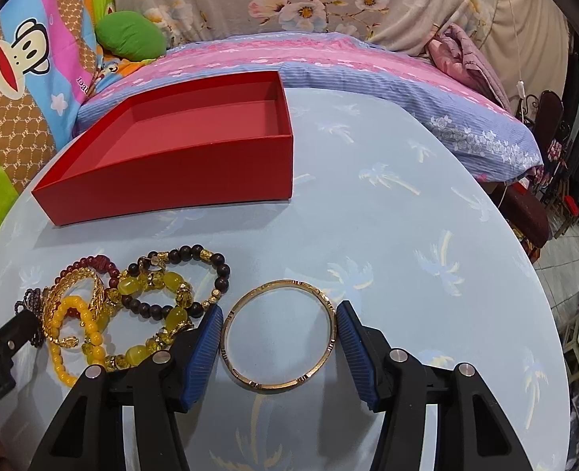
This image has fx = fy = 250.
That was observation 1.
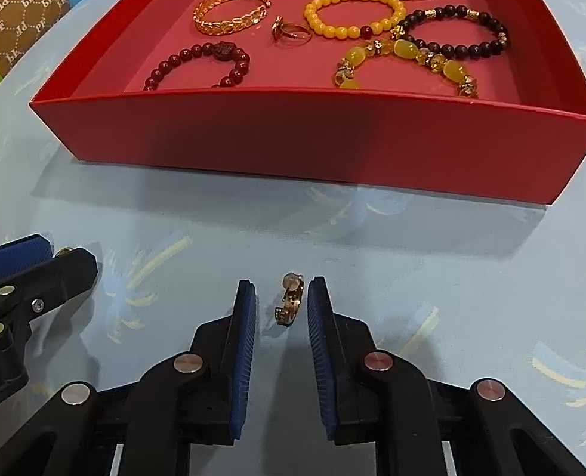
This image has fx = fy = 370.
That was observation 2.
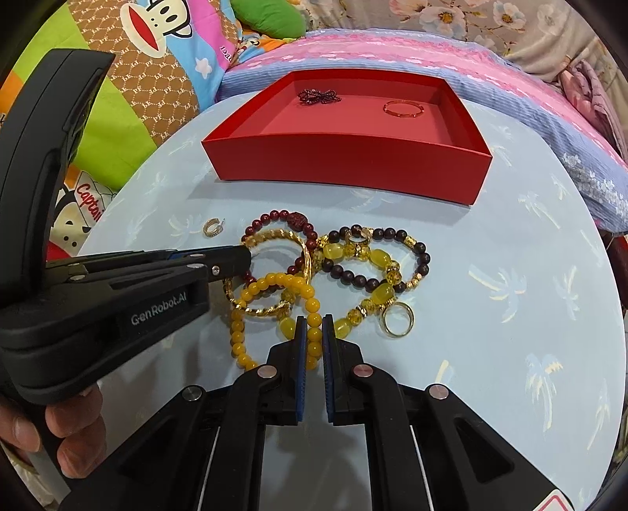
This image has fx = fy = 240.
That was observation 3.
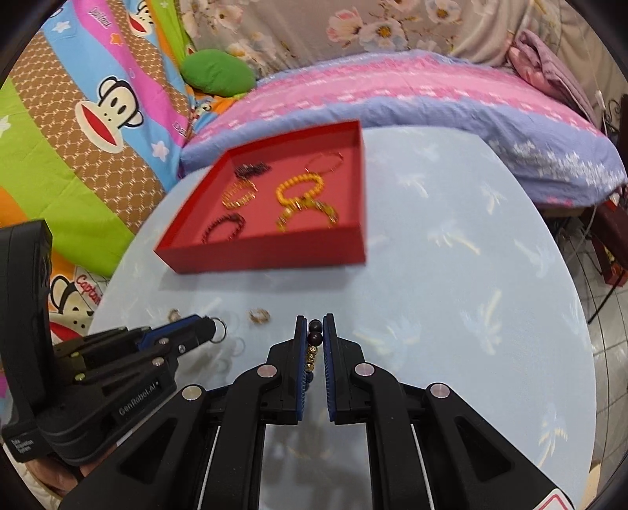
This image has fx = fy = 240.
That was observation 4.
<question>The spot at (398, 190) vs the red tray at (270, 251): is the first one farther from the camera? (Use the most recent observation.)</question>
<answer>yes</answer>
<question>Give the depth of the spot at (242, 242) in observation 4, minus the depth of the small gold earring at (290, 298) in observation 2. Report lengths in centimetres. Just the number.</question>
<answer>8</answer>
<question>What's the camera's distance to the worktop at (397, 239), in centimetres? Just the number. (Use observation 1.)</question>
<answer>16</answer>
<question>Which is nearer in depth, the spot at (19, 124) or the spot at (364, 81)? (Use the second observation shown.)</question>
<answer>spot at (364, 81)</answer>
